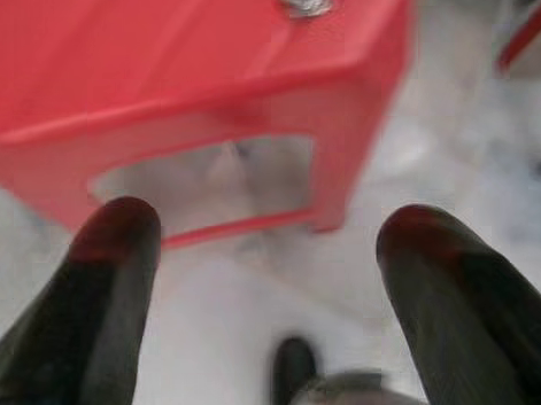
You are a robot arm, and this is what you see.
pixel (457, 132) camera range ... 71 centimetres
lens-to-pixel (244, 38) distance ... 25 centimetres
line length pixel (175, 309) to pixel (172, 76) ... 46 centimetres
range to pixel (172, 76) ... 24 centimetres
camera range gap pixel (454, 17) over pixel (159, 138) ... 51 centimetres
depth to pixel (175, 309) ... 64 centimetres
